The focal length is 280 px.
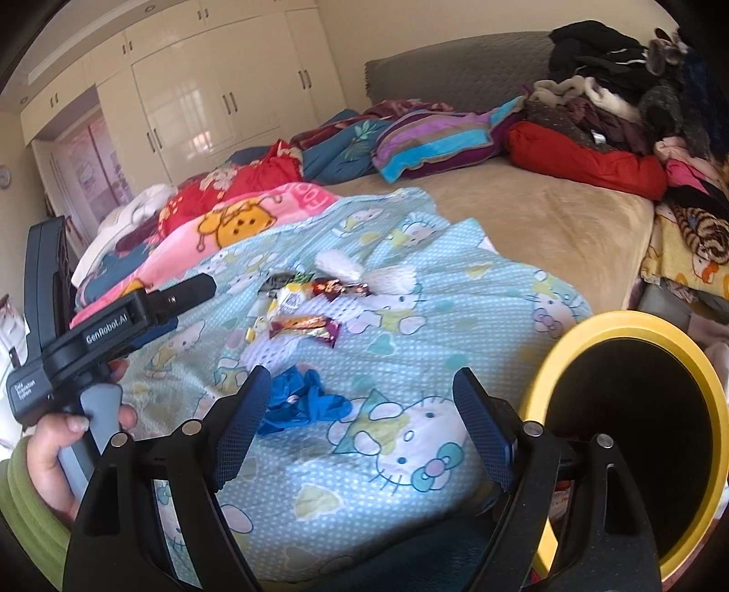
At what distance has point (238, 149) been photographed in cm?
225.3

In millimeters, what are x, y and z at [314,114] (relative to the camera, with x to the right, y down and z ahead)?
(-505, -1948, 2449)

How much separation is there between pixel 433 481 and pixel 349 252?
0.351m

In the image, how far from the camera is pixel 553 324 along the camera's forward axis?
25.1 cm

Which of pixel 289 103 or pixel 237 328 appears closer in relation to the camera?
pixel 237 328

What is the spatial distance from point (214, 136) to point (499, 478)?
2.933 m

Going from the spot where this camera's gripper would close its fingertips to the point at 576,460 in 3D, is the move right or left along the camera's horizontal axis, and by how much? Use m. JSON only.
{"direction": "right", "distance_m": 0.063}

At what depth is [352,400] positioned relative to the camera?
0.791ft

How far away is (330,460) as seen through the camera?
0.197 m

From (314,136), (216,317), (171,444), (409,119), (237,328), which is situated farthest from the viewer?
(314,136)

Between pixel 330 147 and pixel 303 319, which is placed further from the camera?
pixel 330 147

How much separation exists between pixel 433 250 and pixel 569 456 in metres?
0.329

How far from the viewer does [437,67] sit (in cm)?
125.2

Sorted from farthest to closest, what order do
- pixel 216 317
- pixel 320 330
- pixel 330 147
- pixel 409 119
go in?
pixel 330 147 → pixel 409 119 → pixel 216 317 → pixel 320 330

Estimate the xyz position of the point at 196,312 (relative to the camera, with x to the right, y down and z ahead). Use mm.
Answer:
(-289, 24, 425)

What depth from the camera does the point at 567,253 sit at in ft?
1.092

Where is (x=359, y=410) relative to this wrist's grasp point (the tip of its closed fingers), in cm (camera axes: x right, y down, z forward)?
(-0.4, 6.2, 10.3)

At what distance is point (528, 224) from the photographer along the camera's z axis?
1.354ft

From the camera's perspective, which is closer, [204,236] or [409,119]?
[204,236]

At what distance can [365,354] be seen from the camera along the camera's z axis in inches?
11.15

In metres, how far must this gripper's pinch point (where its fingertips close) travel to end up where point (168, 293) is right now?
0.117

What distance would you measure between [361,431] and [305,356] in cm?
11.5

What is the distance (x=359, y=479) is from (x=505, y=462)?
16.0 centimetres

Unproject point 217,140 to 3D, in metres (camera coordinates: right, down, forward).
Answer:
(-1.387, -1.516, 2.085)

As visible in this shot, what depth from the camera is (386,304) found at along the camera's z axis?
335 millimetres

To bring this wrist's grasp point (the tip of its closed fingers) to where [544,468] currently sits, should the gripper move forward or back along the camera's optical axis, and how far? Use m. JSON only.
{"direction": "back", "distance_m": 0.076}

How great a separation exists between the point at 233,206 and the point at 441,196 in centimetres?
48.6
